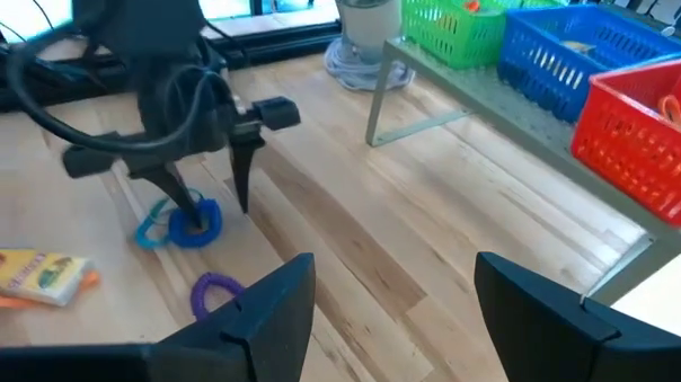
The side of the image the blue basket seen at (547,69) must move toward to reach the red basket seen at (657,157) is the right.
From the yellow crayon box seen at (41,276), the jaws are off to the right as seen in the photo.
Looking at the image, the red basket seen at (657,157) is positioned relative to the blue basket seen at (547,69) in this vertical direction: down.
